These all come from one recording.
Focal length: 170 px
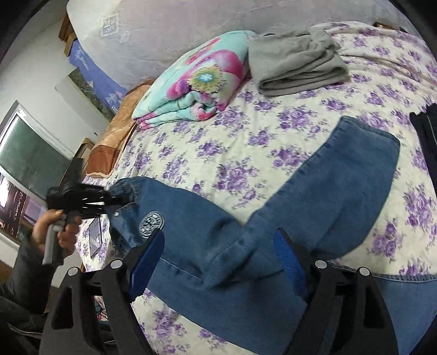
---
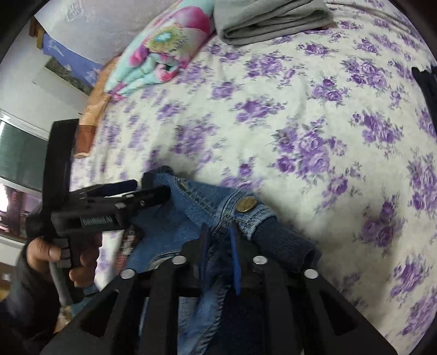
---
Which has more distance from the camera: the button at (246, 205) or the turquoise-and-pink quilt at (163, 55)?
the turquoise-and-pink quilt

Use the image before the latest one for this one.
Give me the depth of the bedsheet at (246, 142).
31.2 centimetres

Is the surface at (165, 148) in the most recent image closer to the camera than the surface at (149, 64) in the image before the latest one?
yes

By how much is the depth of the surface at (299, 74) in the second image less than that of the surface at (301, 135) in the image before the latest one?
8.5 centimetres

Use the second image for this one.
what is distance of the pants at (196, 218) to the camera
14.5 centimetres

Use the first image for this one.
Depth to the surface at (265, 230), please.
19.1 centimetres

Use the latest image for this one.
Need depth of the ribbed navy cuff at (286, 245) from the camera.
9.8 centimetres

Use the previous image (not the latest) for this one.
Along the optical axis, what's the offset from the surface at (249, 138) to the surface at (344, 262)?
-17.1 centimetres

